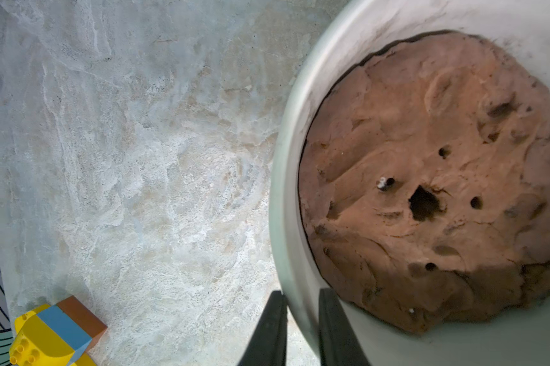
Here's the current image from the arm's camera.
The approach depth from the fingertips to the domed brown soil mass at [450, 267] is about forty-one millimetres.
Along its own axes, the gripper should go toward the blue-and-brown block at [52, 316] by three hundred five millimetres to the left and one hundred seventy millimetres down.
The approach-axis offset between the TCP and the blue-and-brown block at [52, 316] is ninety-eight millimetres.
